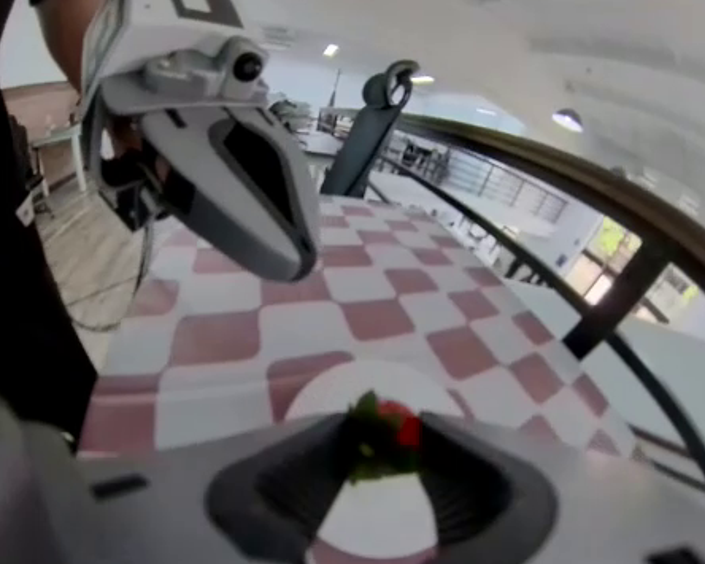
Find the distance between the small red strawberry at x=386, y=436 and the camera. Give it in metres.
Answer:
0.100 m
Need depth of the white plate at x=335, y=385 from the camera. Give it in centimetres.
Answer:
18.9 cm
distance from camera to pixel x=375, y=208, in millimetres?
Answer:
601 mm
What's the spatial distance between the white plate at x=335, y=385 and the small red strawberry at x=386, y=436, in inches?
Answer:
3.7 in
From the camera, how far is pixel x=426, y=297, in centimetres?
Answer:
33.2 cm
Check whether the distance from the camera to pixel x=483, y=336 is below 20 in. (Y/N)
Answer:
Y
